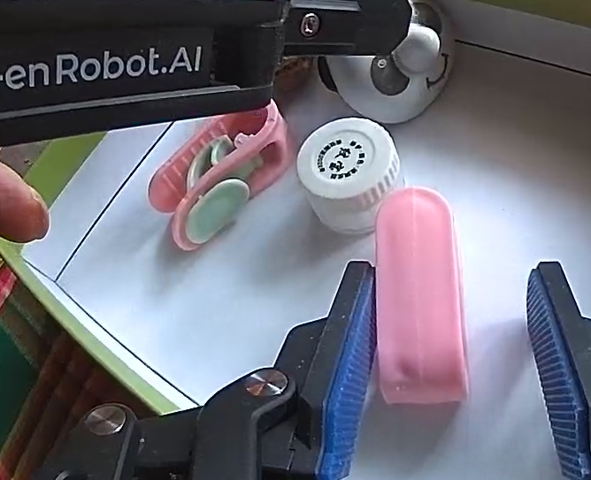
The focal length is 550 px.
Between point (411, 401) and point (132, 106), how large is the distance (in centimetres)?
8.1

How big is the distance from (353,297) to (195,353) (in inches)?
2.38

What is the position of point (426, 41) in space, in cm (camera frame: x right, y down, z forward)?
(3.6, -5.6, 14.3)

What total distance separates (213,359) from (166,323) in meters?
0.020

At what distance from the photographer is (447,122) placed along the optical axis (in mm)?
156

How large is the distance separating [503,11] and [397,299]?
0.322 feet

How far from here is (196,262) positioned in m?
0.162

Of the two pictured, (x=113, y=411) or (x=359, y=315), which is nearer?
(x=113, y=411)

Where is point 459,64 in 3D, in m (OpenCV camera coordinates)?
(0.053, -0.057, 0.165)

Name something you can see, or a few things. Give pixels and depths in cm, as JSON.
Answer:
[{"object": "white bottle cap", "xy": [351, 168], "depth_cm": 13.7}, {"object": "box floor", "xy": [548, 168], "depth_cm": 13.8}, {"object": "pink case", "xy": [422, 292], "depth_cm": 11.0}]

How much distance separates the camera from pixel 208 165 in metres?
0.165

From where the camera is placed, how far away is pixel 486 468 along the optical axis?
0.110 m

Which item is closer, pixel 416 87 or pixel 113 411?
pixel 113 411

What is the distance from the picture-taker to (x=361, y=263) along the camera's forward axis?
0.117 meters

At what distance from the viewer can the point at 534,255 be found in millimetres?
129

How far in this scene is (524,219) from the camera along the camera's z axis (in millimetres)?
134

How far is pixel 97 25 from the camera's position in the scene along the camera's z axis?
0.062 metres
